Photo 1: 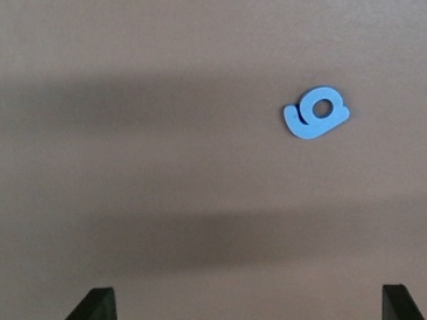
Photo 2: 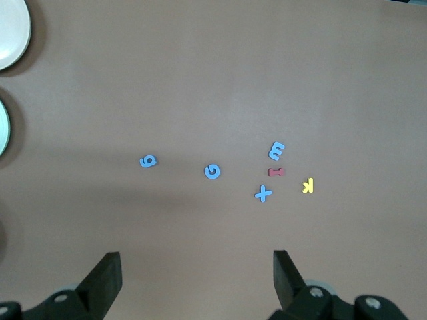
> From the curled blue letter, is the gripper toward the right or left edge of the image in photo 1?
left
